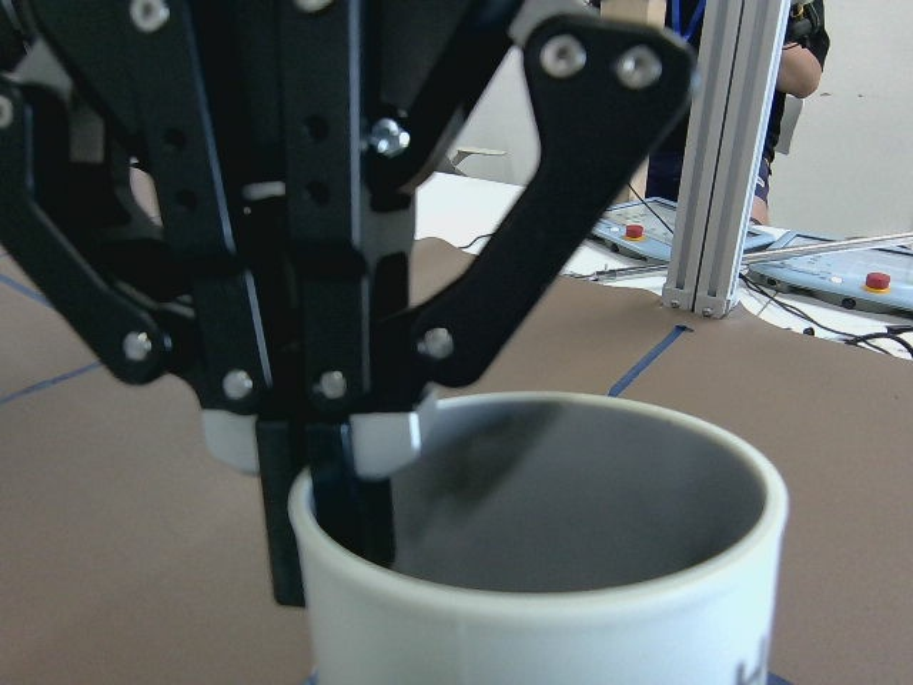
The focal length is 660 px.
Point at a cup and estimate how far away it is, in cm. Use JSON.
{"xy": [588, 538], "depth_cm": 15.2}
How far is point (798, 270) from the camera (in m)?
0.97
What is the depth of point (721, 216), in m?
0.61
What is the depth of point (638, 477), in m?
0.14
